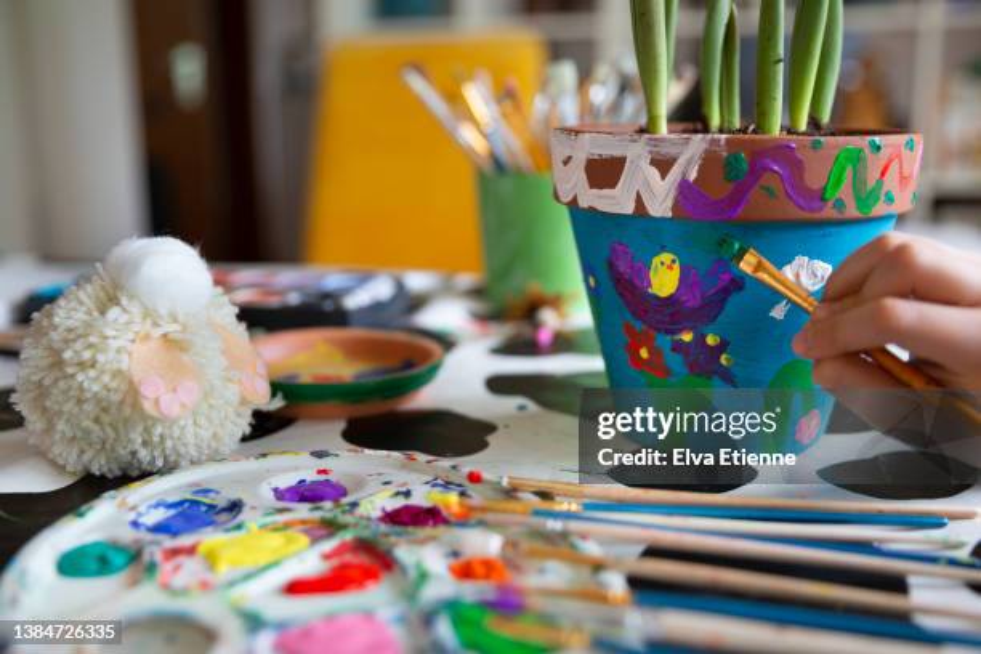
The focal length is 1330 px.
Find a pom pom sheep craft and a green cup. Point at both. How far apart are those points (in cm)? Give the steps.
Pom pom sheep craft: at (140, 366), depth ≈ 49.4 cm
Green cup: at (526, 242), depth ≈ 78.0 cm
Offset across the image ≈ 16.4 cm
Depth offset = 78.0 - 49.4 = 28.6 cm
Straight-line distance = sqrt(offset across the image^2 + depth offset^2) = sqrt(16.4^2 + 28.6^2) = 33.0 cm
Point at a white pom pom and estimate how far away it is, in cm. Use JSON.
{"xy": [161, 274], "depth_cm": 50.4}
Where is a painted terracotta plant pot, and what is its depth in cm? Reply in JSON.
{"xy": [686, 265], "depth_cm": 49.6}
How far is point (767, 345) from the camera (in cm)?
50.1
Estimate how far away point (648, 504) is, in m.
0.47
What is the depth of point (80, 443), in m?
0.50
